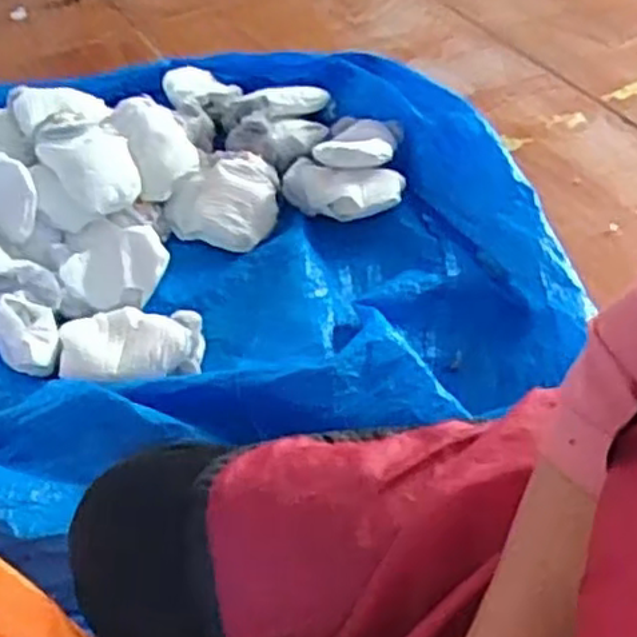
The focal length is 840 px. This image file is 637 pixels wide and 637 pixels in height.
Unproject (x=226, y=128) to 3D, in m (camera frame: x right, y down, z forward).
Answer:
(-0.149, -0.305, 1.331)

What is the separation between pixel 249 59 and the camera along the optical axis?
1459 millimetres

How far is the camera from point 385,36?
1.674 metres

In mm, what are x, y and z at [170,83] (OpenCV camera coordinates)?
(-252, -400, 1398)

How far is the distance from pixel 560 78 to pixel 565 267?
59.8cm

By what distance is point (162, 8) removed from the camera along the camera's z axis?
70.83 inches

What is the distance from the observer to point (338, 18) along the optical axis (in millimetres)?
1709

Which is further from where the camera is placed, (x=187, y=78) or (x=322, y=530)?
(x=187, y=78)

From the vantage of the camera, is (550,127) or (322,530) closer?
(322,530)

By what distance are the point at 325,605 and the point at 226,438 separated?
490 mm

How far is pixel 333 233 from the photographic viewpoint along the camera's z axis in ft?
4.027

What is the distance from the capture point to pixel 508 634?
1.212 ft

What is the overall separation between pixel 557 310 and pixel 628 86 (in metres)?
0.699

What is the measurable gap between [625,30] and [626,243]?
611 mm

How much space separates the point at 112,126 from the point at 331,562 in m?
0.883

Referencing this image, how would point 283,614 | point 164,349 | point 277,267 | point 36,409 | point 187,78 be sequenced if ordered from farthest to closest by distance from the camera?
point 187,78
point 277,267
point 164,349
point 36,409
point 283,614

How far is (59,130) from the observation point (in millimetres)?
1128

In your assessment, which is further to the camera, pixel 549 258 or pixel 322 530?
pixel 549 258

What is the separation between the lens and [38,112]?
1.195m

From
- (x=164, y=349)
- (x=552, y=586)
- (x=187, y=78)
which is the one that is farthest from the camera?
(x=187, y=78)

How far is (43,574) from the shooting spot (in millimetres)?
836

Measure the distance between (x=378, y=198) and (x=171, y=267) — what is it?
319 mm

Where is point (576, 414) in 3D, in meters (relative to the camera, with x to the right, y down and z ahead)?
(0.120, 0.045, 0.402)
